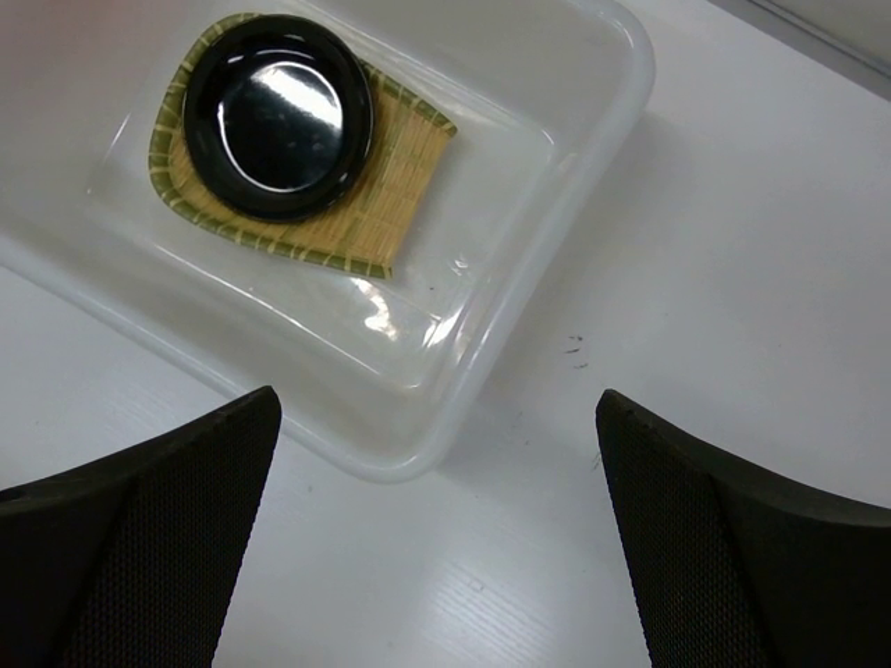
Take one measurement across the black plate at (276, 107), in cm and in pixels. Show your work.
Real size ≈ 14.4 cm
Edges: (184, 118), (373, 118)
Size in the image = 373 − 184 = 189 px
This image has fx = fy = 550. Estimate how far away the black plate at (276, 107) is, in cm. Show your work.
Distance = focal length × real size ÷ size in the image = 550 × 14.4 ÷ 189 = 41.9 cm
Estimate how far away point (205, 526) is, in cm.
10.6
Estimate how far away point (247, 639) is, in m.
0.444
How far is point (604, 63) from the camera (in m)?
0.310
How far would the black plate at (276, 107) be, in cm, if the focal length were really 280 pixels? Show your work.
Distance = focal length × real size ÷ size in the image = 280 × 14.4 ÷ 189 = 21.3 cm
